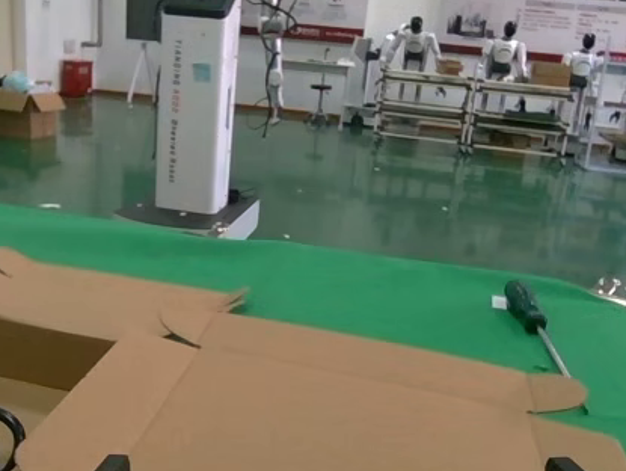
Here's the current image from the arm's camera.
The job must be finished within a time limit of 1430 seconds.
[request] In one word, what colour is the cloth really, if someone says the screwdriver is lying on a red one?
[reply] Green
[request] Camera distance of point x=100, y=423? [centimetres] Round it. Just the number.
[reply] 35
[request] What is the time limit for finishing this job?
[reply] The time limit is 1430 seconds.
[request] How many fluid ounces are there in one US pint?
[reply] 16 US fluid ounces
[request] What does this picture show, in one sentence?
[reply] An open cardboard box and a screwdriver sit on a green cloth, with a white robot column and several humanoid robots in the room behind.
